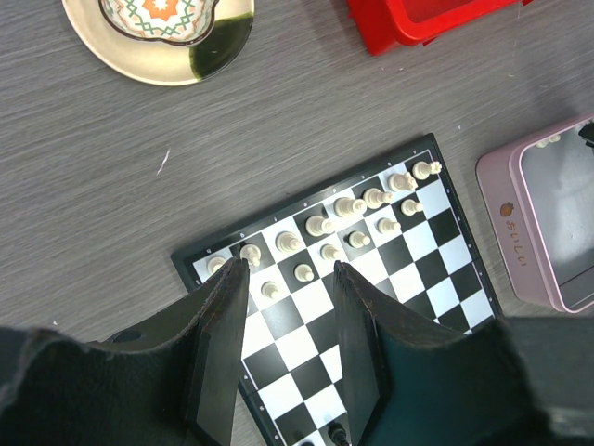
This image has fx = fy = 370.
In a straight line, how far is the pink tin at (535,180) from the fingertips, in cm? 39.9 centimetres
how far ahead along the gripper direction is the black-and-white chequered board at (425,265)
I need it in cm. 12.1 centimetres
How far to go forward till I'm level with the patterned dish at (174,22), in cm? 24.5 centimetres
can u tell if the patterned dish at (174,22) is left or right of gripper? left
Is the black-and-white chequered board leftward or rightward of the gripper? right
